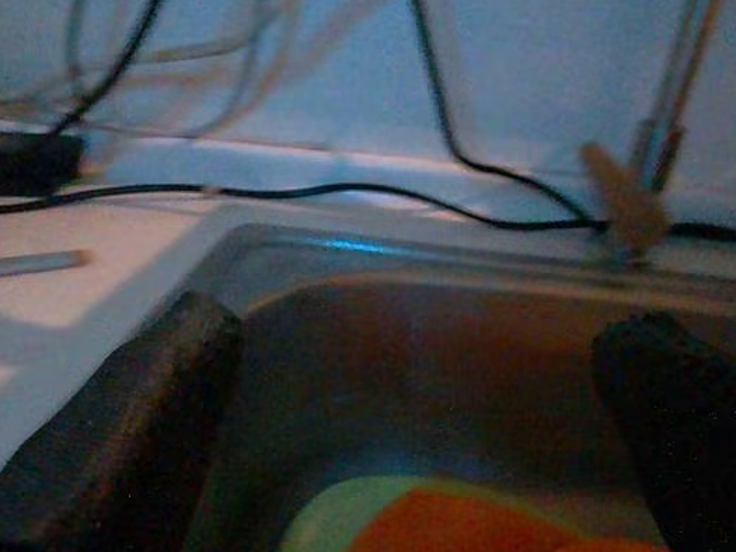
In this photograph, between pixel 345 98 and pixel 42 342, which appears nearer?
pixel 42 342

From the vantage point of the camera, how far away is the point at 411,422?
383 mm

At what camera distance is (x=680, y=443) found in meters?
0.08

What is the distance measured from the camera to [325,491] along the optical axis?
0.37m

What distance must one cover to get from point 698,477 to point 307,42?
0.36 meters

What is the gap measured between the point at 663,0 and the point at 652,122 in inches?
2.72

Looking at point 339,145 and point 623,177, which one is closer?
point 623,177

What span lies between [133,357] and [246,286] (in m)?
0.25

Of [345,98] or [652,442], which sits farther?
[345,98]

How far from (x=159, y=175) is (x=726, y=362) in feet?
1.40

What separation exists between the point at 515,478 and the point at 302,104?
0.987 ft

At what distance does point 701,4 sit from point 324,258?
25.8cm

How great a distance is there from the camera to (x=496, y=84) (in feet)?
1.23

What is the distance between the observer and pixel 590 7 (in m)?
0.34

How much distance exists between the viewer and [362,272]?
35.1 centimetres

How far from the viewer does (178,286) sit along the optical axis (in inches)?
12.41

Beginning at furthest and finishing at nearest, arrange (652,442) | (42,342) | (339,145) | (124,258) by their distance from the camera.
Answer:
(339,145)
(124,258)
(42,342)
(652,442)

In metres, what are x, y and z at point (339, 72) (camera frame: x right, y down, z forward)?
(-0.019, -0.138, 0.388)

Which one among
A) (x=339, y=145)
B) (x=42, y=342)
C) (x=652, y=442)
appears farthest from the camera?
(x=339, y=145)

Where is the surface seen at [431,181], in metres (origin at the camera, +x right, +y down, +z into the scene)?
(0.046, -0.069, 0.415)

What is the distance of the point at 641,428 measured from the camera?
3.47 inches

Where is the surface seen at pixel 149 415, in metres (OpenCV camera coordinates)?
(-0.026, 0.016, 0.067)

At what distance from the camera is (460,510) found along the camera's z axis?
13.22 inches
